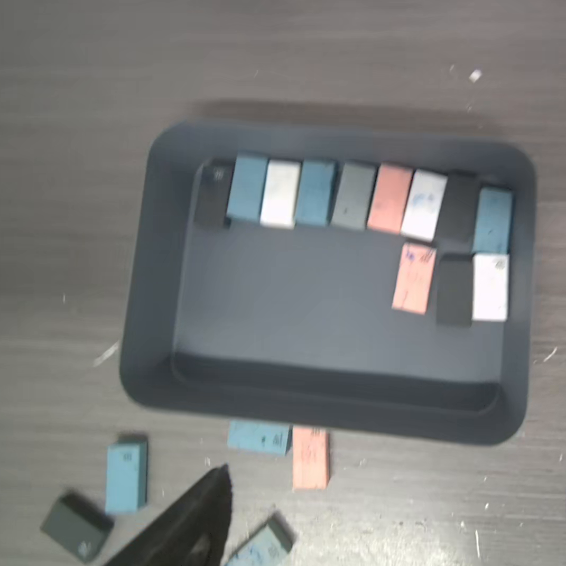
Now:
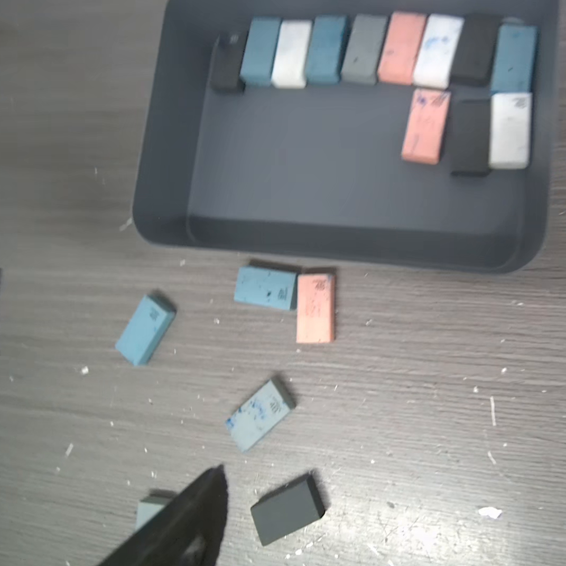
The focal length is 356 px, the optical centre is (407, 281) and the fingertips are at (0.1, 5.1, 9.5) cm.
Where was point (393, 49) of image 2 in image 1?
[382, 203]
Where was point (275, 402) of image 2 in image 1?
[273, 547]
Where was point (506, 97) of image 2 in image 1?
[487, 258]
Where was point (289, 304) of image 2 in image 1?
[285, 449]
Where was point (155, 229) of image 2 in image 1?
[141, 374]
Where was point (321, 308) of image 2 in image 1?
[316, 454]
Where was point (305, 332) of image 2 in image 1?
[301, 478]
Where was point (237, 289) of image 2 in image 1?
[230, 434]
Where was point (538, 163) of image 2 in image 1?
[517, 322]
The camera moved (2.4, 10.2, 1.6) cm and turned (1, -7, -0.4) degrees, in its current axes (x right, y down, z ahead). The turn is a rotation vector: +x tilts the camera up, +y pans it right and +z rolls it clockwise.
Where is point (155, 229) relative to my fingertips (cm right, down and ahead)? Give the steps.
Match in image 1: (141, 374)
Lens distortion: small
With the camera's turn undone = (141, 374) rotated by (-1, 7, 0.4) degrees = (202, 372)
Parallax in y = 372 - 229 = 143 px
Pixels from centre = 372 - 281 = 91 px
Depth = (focal length × move down - pixels from centre × move ahead) / parallax = (356 × 10.2 - 91 × 1.6) / 143 = (3631.2 - 145.6) / 143 = 3485.6 / 143 = 24.4 cm
Right of the camera ≈ -17.3 cm
Down from the camera ≈ -3.3 cm
Offset = (right, down, depth) - fingertips = (-17.3, -3.3, 24.4) - (0.1, 5.1, 9.5) = (-17.4, -8.4, 14.9) cm
Is that point where the fingertips would close? no
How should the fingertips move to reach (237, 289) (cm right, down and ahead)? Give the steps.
Match in image 1: (230, 434)
Lens distortion: small, but non-square pixels can throw off triangulation
Depth ≈ 25.3 cm
Right of the camera = (x - centre x) × depth / focal length = (237 - 407) × 25.3 / 356 = -12.1 cm
Down from the camera = (y - centre y) × depth / focal length = (289 - 281) × 25.3 / 356 = 0.6 cm
Offset = (right, down, depth) - fingertips = (-12.1, 0.6, 25.3) - (0.1, 5.1, 9.5) = (-12.2, -4.5, 15.8) cm
Is that point where the fingertips would close? no
